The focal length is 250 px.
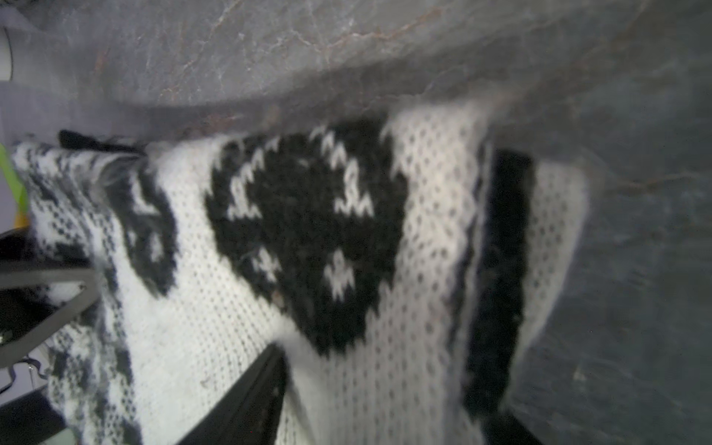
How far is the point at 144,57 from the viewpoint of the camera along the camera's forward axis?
17.3cm

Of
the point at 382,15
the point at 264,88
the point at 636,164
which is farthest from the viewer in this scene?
the point at 264,88

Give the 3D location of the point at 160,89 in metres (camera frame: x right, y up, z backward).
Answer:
(-0.131, 0.081, -0.167)

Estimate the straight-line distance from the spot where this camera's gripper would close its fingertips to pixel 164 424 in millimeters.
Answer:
109

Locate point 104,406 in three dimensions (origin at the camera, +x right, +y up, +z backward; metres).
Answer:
(-0.171, -0.118, -0.169)

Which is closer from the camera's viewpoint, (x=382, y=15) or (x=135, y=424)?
(x=382, y=15)

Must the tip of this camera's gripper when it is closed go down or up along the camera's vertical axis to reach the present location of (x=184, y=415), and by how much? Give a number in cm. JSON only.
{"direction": "down", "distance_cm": 3.1}

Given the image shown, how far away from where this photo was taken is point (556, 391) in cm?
8.0

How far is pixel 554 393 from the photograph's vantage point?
0.081 metres

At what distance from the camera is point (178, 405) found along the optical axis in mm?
113

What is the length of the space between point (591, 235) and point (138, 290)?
0.178 metres

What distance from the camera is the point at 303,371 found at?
7.6 centimetres

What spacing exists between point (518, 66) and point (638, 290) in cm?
6.8

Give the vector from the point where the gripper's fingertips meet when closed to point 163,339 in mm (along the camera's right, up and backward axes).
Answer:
(-87, 0, -16)

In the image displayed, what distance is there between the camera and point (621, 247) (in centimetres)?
6.9

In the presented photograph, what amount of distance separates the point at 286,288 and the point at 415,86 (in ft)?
0.260

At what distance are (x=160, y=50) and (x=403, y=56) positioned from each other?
0.169 meters

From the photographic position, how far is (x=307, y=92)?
11.2cm

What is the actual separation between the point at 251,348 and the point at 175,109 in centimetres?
15.4

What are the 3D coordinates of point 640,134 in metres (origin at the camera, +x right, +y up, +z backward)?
(0.075, 0.021, -0.065)

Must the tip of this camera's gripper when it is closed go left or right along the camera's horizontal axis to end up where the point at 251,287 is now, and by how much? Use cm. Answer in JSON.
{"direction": "left", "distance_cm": 3.6}

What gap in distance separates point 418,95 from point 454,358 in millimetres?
79

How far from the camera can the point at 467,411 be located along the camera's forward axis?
0.199ft

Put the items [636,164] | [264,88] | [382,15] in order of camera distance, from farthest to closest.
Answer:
1. [264,88]
2. [382,15]
3. [636,164]

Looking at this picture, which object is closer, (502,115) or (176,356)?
(502,115)

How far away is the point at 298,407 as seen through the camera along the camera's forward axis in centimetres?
7.8
